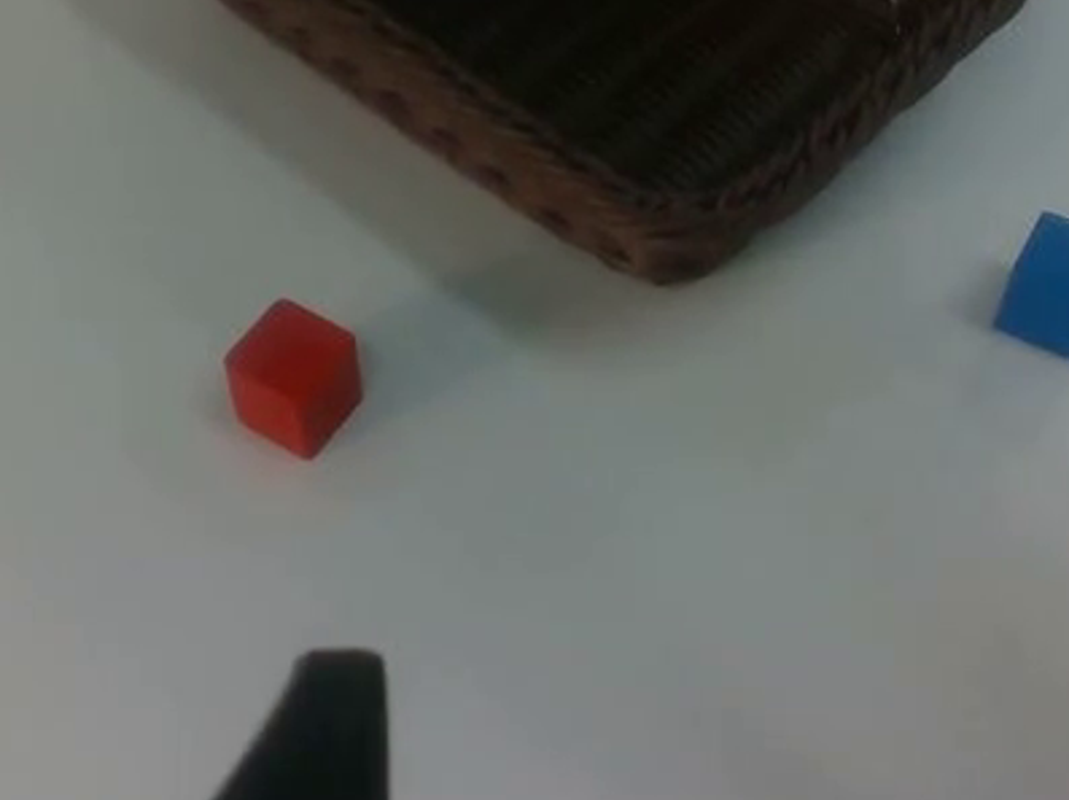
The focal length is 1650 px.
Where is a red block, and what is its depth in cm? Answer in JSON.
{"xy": [292, 378], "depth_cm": 46.2}
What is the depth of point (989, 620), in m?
0.442
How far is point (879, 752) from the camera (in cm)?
41.8
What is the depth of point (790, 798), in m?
0.411
